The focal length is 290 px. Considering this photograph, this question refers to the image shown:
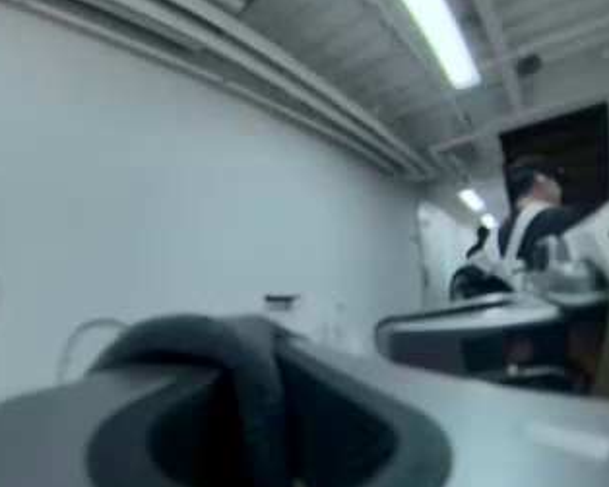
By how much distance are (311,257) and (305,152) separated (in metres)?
0.879

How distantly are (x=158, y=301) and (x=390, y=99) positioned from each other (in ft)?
8.416

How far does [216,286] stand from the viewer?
65.81 inches

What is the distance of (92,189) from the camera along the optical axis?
1.169 m

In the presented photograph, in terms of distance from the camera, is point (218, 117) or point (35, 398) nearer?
point (35, 398)

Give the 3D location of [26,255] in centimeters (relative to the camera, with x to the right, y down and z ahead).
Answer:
(-118.7, 9.6, 93.6)

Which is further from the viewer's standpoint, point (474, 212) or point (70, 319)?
point (474, 212)

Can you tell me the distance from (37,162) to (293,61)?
61.45 inches

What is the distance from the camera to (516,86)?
200.4 centimetres

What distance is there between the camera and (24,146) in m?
0.916

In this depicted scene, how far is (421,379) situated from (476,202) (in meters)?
5.515

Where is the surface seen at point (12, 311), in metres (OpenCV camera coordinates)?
(-1.208, 0.345, 0.881)

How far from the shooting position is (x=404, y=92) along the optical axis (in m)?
2.421

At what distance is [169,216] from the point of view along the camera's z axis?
1.481m

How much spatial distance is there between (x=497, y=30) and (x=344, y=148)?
1.702 meters

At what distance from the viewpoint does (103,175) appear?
1213 millimetres

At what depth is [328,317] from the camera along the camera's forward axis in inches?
94.24

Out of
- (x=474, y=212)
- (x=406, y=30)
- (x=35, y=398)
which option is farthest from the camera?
(x=474, y=212)

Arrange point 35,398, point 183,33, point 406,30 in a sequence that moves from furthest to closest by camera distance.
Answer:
point 406,30, point 183,33, point 35,398

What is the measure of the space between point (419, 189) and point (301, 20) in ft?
10.628

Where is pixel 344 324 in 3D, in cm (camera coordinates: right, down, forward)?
(32.1, 64.9, 235.8)

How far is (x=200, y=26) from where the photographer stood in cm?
128.1

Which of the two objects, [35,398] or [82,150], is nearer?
[35,398]
